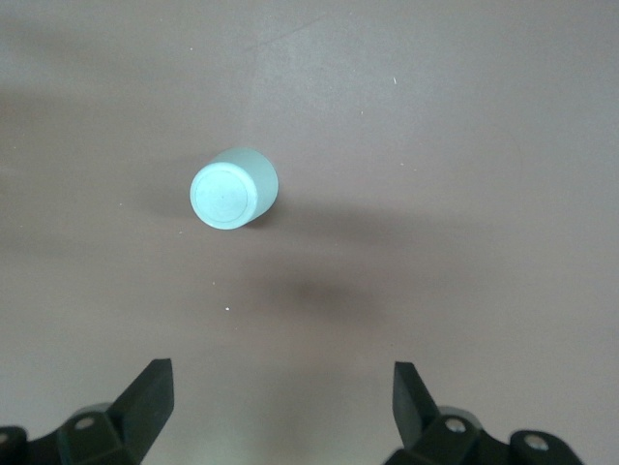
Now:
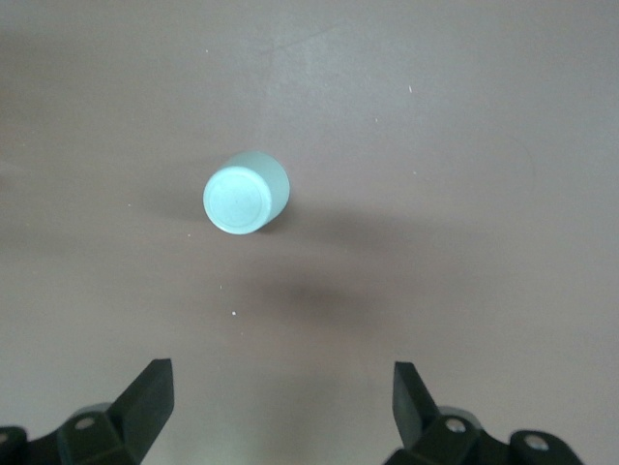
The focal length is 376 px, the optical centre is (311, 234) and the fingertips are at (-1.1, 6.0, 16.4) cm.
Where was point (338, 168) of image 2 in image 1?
[326, 161]
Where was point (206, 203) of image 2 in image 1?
[193, 200]
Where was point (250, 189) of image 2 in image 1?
[236, 185]
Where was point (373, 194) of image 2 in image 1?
[362, 187]
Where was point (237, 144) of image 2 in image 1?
[224, 141]
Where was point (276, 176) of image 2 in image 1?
[262, 172]
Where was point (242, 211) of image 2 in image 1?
[228, 207]
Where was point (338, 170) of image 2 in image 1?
[326, 163]
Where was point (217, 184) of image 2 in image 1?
[202, 180]
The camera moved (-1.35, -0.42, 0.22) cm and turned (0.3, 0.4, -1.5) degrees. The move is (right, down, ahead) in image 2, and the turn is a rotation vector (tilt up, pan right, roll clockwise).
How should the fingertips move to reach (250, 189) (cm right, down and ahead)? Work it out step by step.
Same point in image 1: (236, 185)
Lens distortion: small, but there's too little parallax to triangulate reliably
Depth by eye ≈ 30.2 cm
Right of the camera = (x - centre x) · depth / focal length = (250 - 311) · 30.2 / 376 = -4.9 cm
Down from the camera = (y - centre y) · depth / focal length = (189 - 234) · 30.2 / 376 = -3.6 cm
From the fingertips = (right, down, depth) - fingertips = (-4.9, -3.6, 30.2) - (-1.1, 6.0, 16.4) = (-3.8, -9.6, 13.8) cm
Is that point where the fingertips would close? no
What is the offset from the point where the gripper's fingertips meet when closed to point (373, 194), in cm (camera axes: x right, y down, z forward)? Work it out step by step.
Same point in image 1: (362, 187)
Lens distortion: small, but there's too little parallax to triangulate reliably
Depth by eye ≈ 38.3 cm
Right of the camera = (x - centre x) · depth / focal length = (373 - 311) · 38.3 / 376 = 6.3 cm
Down from the camera = (y - centre y) · depth / focal length = (194 - 234) · 38.3 / 376 = -4.1 cm
From the fingertips = (right, down, depth) - fingertips = (6.3, -4.1, 38.3) - (-1.1, 6.0, 16.4) = (7.4, -10.1, 21.9) cm
Is that point where the fingertips would close? no
